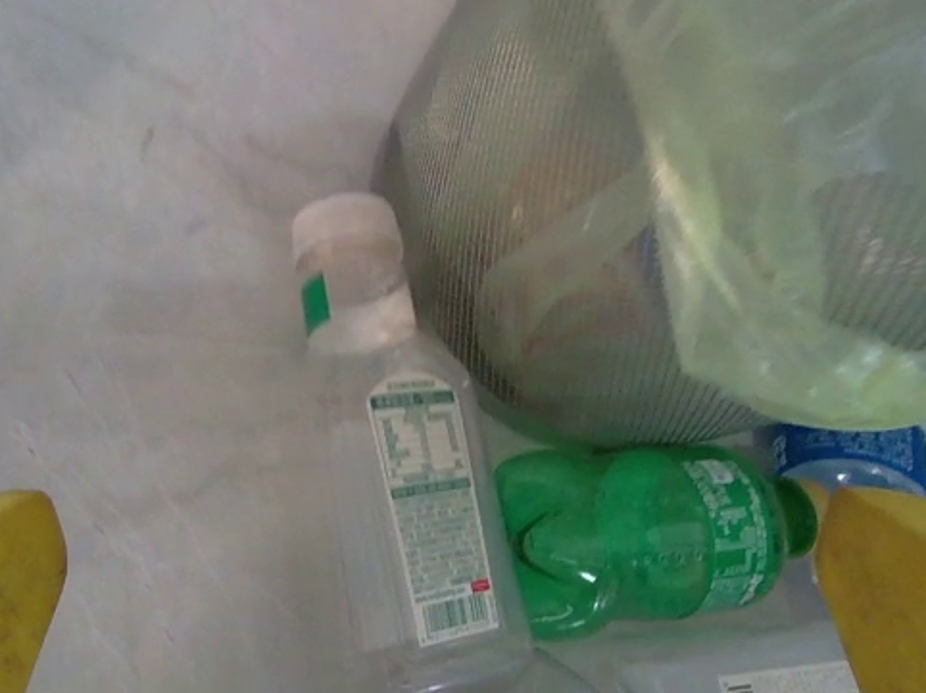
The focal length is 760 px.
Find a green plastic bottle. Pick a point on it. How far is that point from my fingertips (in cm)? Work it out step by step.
Where the fingertips would meet: at (439, 533), depth ~ 9.3 cm
Green plastic bottle: at (659, 532), depth ~ 26.0 cm
Forward = object depth - fingertip depth = 26.0 - 9.3 = 16.7 cm
Right of the fingertips ~ 7.8 cm
Down from the fingertips ~ 6.3 cm
Total distance = sqrt(forward**2 + right**2 + down**2) = sqrt(16.7**2 + 7.8**2 + 6.3**2) = 19.5 cm
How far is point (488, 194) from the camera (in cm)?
25.4
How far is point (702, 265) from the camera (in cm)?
18.8
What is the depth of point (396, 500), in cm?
21.7
